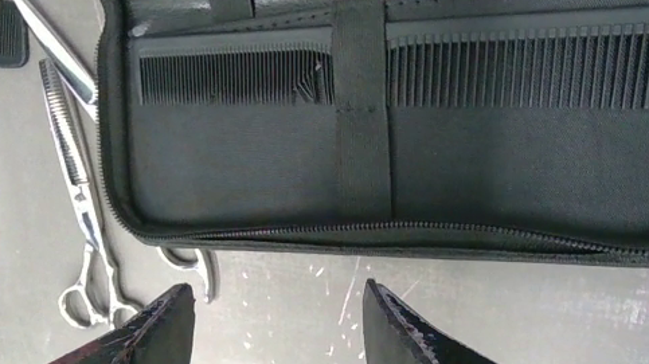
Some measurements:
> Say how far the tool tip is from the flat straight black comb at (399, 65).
9.0 centimeters
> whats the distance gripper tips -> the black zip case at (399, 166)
7.0 centimeters
